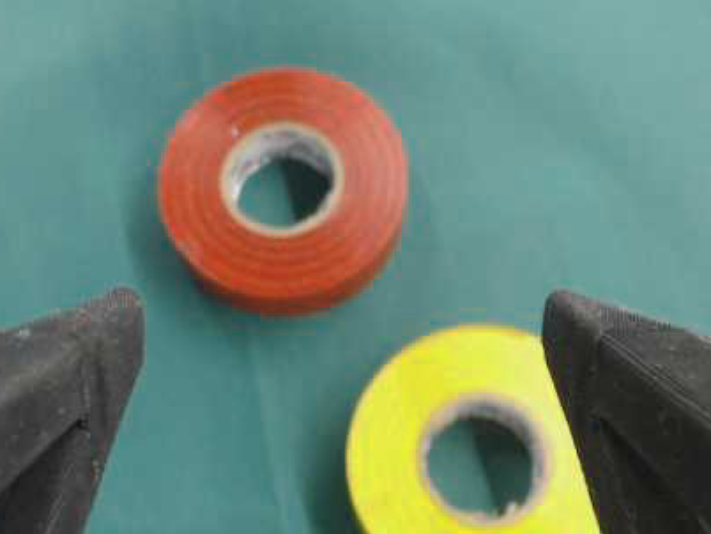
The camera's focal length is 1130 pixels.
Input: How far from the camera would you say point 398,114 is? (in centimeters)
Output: 36.7
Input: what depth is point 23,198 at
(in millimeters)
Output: 355
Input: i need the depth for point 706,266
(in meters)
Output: 0.348
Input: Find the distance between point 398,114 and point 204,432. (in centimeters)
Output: 12.1
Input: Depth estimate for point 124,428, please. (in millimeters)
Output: 329
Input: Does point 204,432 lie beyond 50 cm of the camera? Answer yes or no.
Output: no
